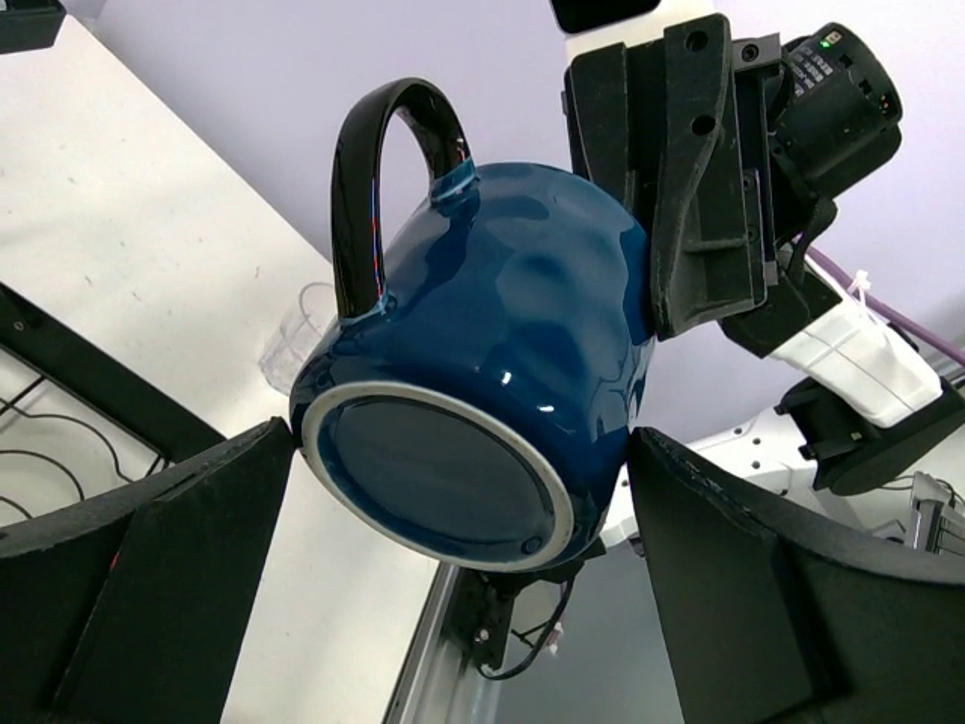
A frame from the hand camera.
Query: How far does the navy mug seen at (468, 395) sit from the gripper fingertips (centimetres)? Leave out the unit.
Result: 3.8
